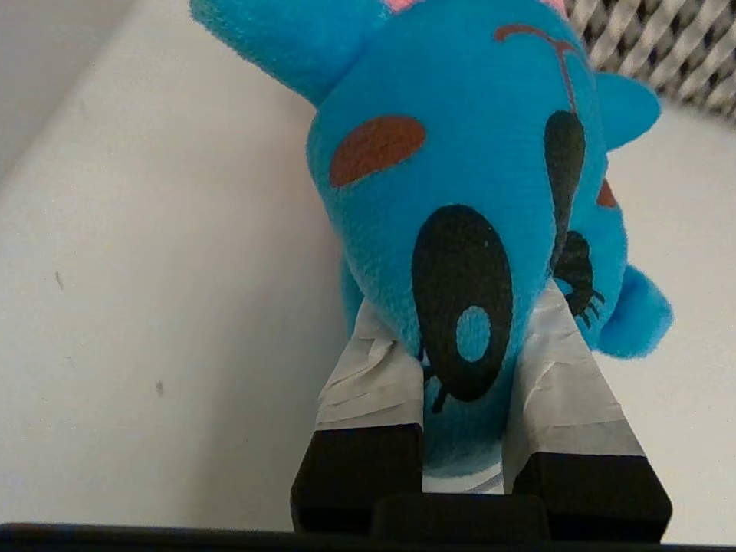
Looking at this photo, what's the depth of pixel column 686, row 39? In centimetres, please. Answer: 32.3 centimetres
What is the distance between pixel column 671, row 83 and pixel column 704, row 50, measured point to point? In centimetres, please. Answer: 2.7 centimetres
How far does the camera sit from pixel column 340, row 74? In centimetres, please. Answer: 11.8 centimetres
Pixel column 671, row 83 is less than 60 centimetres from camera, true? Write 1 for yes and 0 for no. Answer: 1
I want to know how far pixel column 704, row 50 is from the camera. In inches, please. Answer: 12.8 inches
